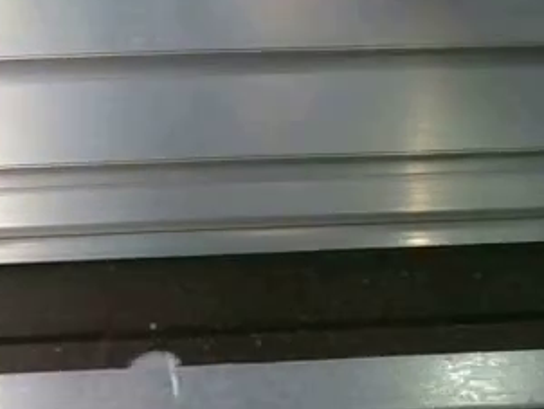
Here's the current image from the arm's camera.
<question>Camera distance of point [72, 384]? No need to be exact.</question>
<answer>~73 mm</answer>
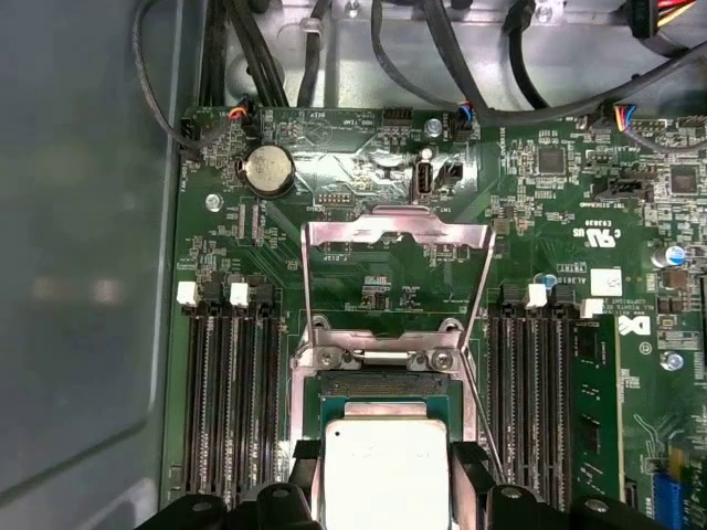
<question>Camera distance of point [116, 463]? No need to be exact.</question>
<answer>~149 mm</answer>
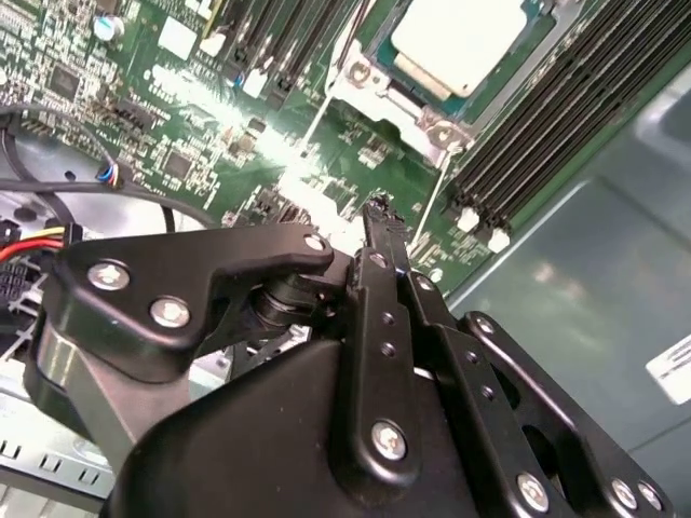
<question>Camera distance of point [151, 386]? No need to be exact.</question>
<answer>~67 mm</answer>
